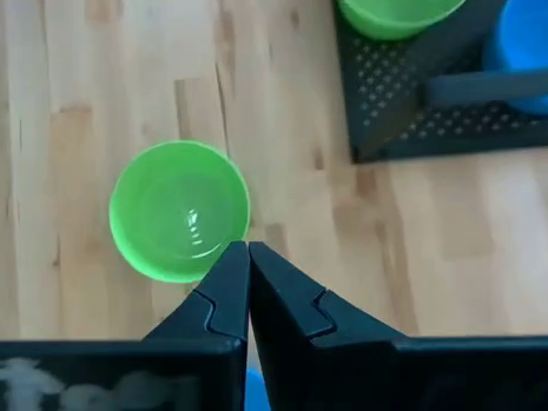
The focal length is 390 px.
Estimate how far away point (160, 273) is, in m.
0.32
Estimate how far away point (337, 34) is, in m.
0.37
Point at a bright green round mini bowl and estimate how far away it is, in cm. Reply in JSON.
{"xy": [179, 199], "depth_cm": 36.5}
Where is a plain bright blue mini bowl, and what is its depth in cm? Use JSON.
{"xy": [546, 30], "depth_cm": 33.3}
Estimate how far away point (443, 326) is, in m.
0.33
